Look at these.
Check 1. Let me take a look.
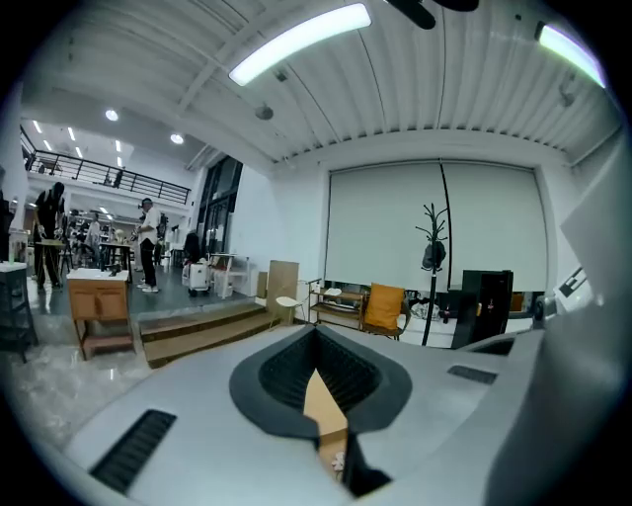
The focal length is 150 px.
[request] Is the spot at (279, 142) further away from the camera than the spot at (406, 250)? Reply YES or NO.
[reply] YES
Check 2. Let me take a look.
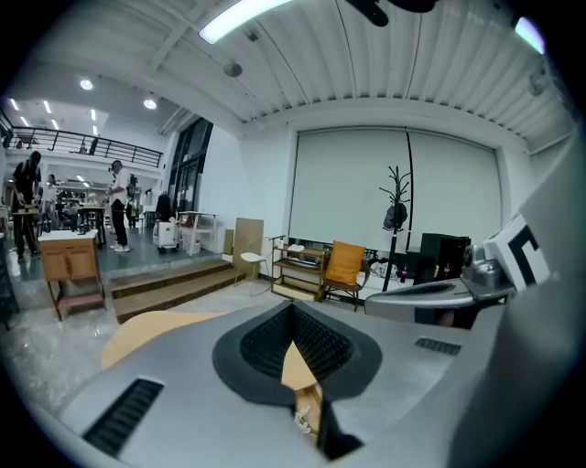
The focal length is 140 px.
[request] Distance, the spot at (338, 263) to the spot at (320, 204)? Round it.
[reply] 0.9 metres
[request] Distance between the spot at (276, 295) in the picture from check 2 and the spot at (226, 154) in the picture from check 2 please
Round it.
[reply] 2.9 metres
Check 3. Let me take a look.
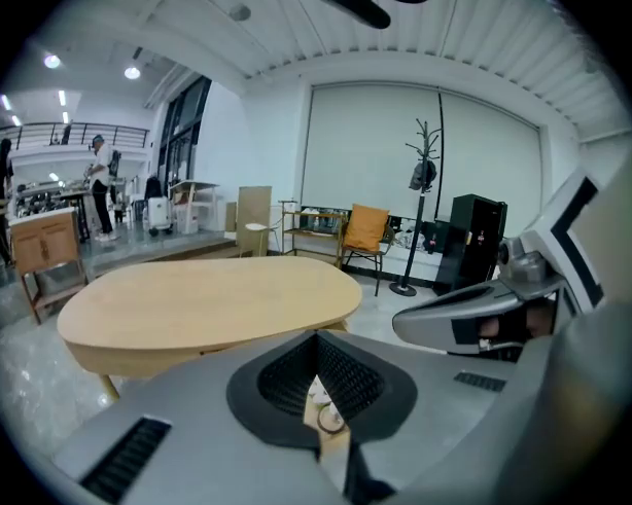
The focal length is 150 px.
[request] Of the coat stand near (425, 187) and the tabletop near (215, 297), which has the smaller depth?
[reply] The tabletop
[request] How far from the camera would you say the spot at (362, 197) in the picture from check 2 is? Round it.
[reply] 1.8 metres
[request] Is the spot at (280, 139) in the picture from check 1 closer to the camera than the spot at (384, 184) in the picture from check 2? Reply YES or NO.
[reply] NO
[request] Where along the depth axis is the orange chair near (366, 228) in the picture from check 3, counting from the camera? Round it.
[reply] 1.5 metres
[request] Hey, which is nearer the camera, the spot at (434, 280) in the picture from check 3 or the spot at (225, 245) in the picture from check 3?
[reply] The spot at (434, 280) in the picture from check 3
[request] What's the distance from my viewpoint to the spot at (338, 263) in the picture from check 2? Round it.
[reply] 1.6 metres
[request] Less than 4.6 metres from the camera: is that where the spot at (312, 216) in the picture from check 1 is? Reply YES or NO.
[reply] YES
